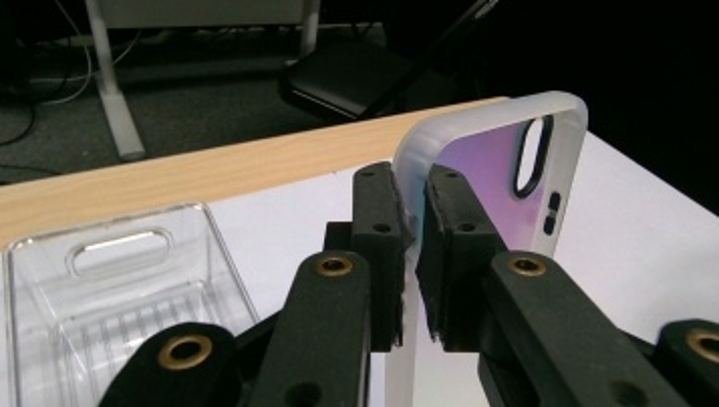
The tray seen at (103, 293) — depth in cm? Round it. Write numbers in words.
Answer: twenty-eight centimetres
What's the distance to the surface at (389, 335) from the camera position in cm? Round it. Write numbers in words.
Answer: eight centimetres
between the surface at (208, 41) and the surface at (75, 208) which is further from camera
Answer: the surface at (208, 41)
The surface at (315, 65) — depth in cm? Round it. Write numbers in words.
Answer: one hundred eight centimetres
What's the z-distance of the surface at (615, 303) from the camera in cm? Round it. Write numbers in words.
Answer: thirty-seven centimetres
